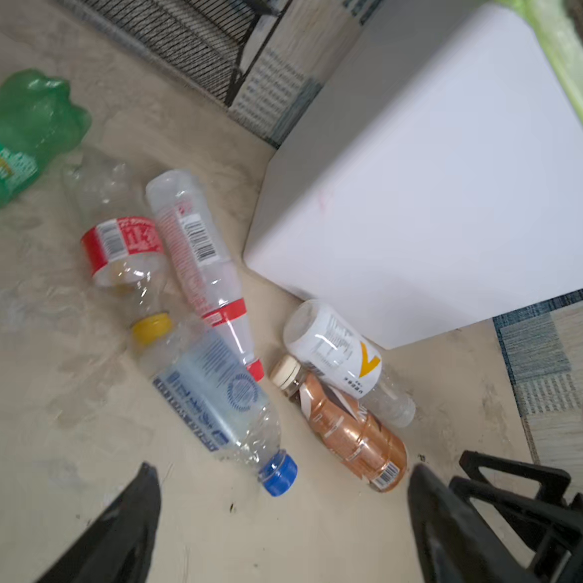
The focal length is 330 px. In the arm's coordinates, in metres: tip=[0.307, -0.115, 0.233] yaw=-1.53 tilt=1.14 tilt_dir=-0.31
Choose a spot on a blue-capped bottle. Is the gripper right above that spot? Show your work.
Blue-capped bottle: at (219, 409)
Going straight down, the gripper lands at: (110, 499)
Error right in the picture ≈ 0.051 m
Error up in the picture ≈ 0.056 m
Picture right, in the arm's axes = (cos(yaw), sin(yaw)) = (cos(-1.53), sin(-1.53)) = (0.041, -0.999)
Picture up, in the arm's axes = (-sin(yaw), cos(yaw)) = (0.999, 0.041)
Move = error right × picture right + error up × picture up = 0.051 × (0.041, -0.999) + 0.056 × (0.999, 0.041) = (0.058, -0.049) m
Goal = tip + move = (0.307, -0.115) + (0.058, -0.049) = (0.365, -0.164) m
Distance to move = √(0.058² + (-0.049)²) = 0.076 m
Lined up (within 0.02 m)? 0.076 ≥ 0.02, so no
